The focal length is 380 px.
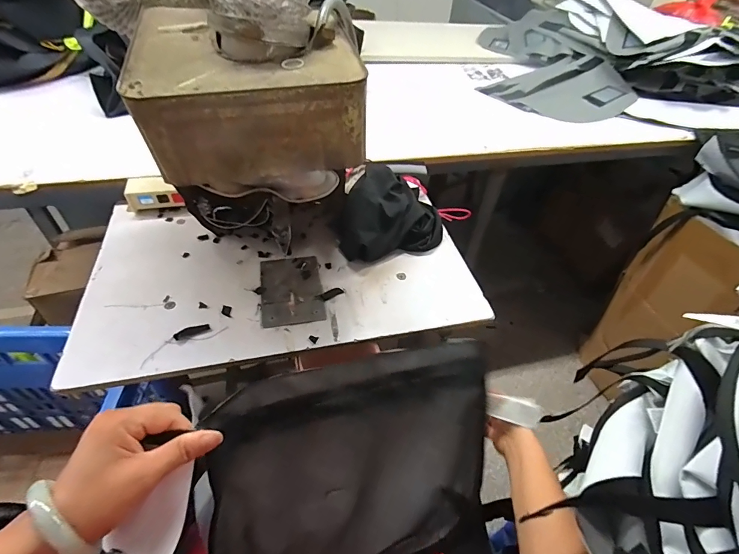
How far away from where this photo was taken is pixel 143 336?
531mm

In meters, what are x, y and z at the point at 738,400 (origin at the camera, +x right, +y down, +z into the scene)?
(0.319, 0.107, 0.318)

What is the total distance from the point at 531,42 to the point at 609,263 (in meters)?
0.80

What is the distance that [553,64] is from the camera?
1.20 m

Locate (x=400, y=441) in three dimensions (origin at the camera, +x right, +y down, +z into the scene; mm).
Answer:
(39, 209, 476)

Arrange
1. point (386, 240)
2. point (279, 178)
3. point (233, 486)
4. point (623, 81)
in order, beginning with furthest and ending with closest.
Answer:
point (623, 81), point (386, 240), point (279, 178), point (233, 486)

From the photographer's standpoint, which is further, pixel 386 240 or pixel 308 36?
pixel 386 240

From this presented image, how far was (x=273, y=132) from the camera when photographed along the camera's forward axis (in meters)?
0.40

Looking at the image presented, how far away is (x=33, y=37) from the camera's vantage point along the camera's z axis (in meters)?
1.05

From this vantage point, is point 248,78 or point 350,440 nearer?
point 248,78

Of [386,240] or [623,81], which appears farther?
[623,81]

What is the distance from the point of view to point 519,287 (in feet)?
4.82

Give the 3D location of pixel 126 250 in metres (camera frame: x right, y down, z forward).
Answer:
(-0.412, -0.045, 0.658)

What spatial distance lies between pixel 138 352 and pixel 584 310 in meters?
1.34

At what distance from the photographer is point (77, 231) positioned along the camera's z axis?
4.218 feet

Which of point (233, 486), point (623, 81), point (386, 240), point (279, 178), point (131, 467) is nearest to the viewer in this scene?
point (131, 467)

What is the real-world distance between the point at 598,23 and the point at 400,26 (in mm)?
664

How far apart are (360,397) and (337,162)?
0.28m

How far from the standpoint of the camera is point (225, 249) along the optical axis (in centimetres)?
66.5

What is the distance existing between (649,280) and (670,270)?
65 millimetres

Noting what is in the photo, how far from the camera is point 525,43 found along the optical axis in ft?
4.23

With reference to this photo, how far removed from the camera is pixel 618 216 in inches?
52.02

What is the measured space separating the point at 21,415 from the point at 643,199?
1.95 metres
